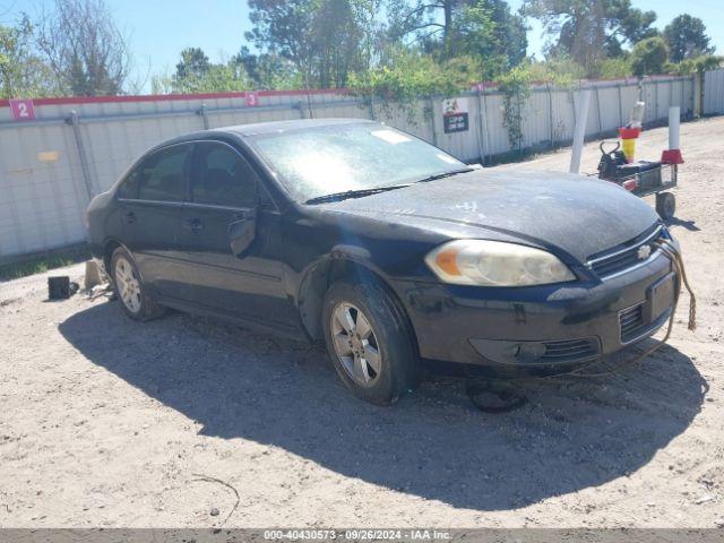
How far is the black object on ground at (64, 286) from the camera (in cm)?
734.8
